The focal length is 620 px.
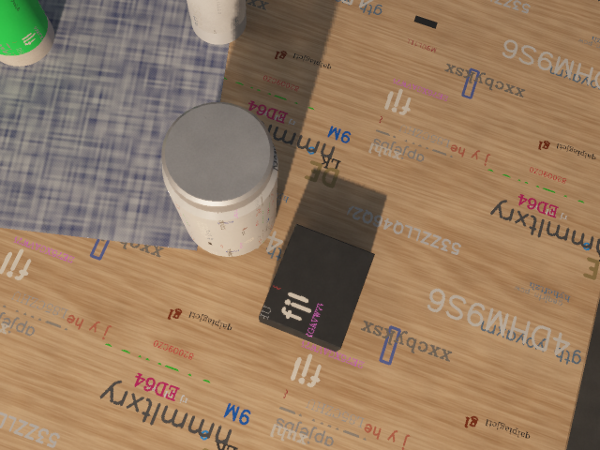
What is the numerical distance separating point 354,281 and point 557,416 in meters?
0.166

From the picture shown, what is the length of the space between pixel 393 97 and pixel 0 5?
27.8 cm

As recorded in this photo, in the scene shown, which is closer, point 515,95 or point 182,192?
point 182,192

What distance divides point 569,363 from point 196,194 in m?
0.284

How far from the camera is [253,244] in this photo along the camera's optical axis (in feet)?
1.369

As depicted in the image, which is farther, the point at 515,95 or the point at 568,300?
the point at 515,95

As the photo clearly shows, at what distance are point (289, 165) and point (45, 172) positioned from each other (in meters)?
0.175

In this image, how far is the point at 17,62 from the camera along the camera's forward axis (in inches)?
18.17

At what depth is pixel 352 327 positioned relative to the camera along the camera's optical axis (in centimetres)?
42.9

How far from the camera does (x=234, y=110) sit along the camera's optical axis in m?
0.338

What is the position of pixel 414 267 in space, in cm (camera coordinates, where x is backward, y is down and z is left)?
(-44.2, 3.0, -8.1)

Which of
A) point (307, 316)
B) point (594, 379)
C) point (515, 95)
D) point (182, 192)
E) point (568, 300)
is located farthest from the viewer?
point (594, 379)

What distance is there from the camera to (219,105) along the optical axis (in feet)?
1.109

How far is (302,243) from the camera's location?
41.0cm

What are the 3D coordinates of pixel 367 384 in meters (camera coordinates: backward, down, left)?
(-0.419, 0.107, -0.046)

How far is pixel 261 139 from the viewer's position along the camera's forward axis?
1.096 feet

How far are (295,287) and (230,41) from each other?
204mm

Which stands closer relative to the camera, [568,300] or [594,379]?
[568,300]

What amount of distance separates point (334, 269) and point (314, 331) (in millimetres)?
42

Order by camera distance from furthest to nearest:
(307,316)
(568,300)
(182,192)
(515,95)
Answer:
(515,95) → (568,300) → (307,316) → (182,192)

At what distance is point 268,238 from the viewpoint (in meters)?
0.442

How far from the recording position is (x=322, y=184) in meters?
0.455

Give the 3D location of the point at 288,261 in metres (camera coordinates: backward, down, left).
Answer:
(-0.407, 0.024, 0.008)
